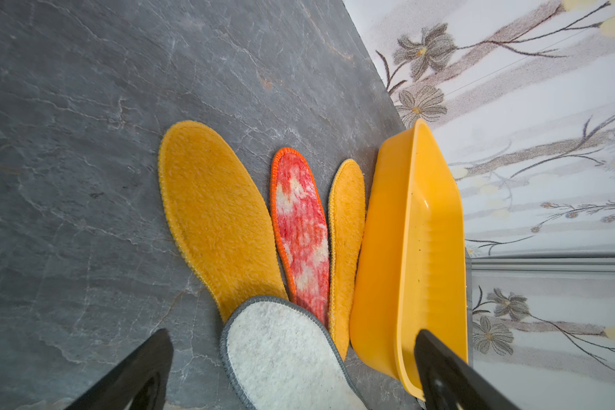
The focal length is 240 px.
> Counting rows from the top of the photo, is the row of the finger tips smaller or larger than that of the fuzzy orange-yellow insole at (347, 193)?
larger
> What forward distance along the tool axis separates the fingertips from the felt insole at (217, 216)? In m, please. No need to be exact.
0.10 m
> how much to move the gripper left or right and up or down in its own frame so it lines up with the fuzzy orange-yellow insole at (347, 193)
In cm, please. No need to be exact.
right by 7 cm and down by 3 cm
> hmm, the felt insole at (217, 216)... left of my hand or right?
left
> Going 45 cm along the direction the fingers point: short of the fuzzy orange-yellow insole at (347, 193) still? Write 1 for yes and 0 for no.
0
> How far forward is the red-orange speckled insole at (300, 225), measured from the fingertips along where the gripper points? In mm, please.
145 mm
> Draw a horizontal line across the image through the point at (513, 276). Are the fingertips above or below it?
below
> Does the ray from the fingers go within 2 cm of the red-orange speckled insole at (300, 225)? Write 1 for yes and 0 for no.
0
